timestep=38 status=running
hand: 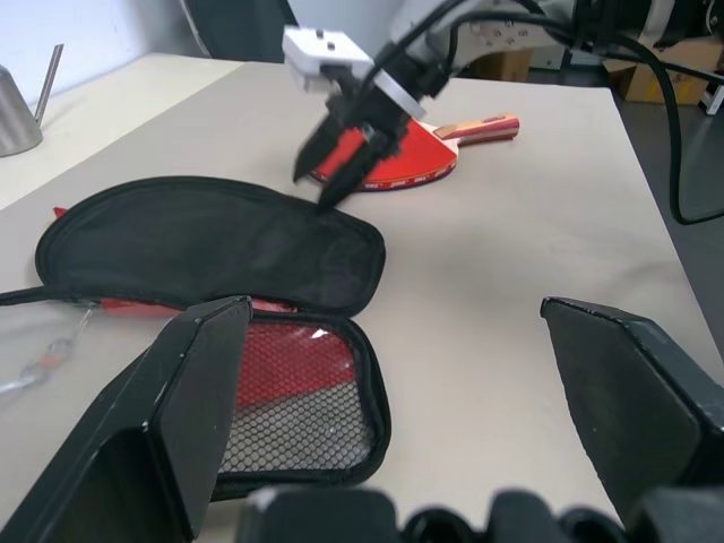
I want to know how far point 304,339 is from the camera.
27.6 centimetres
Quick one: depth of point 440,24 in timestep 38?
28.8 centimetres
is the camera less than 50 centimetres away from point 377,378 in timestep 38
yes
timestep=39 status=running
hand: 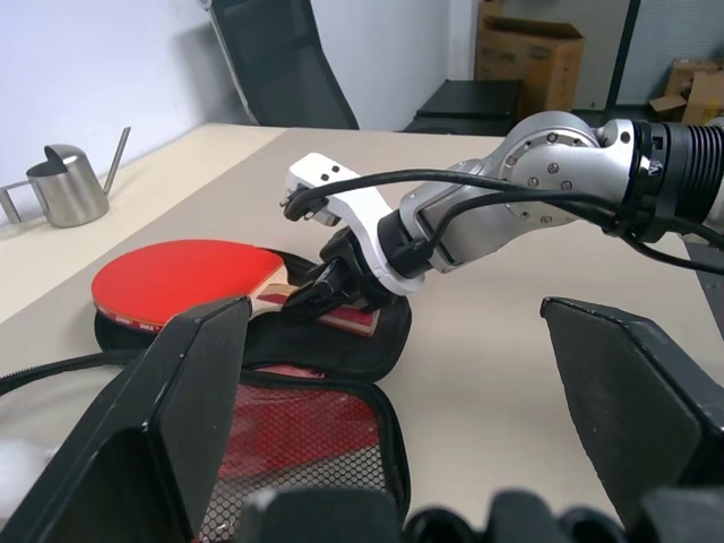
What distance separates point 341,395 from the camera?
29.6 centimetres
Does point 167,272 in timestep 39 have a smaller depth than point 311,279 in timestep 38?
no
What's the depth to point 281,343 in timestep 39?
33.6 centimetres
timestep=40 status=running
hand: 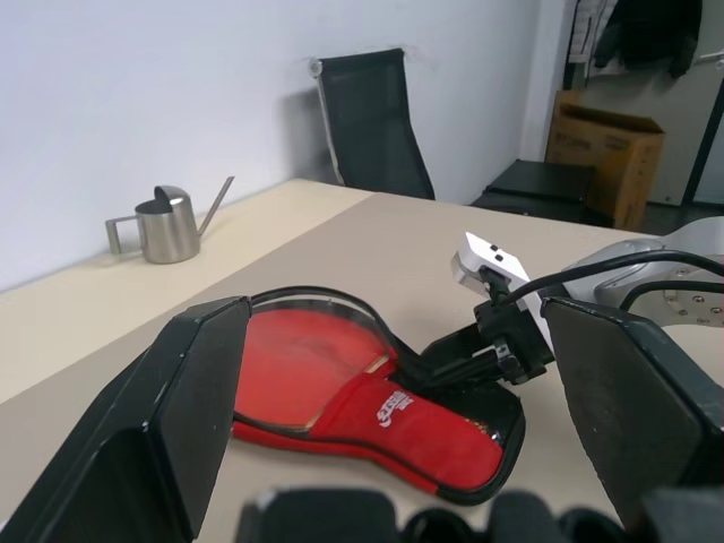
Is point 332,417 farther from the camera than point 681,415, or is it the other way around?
point 332,417
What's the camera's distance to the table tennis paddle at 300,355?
38.5 centimetres
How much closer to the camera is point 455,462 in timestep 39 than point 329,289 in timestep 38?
5.4 centimetres
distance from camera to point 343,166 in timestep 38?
34.6 centimetres
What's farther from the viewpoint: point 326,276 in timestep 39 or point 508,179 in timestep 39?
point 326,276 in timestep 39
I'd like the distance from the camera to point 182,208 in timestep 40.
56.4 centimetres
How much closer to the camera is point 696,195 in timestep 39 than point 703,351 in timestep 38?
5.4 centimetres
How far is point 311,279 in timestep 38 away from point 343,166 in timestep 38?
9.4 centimetres
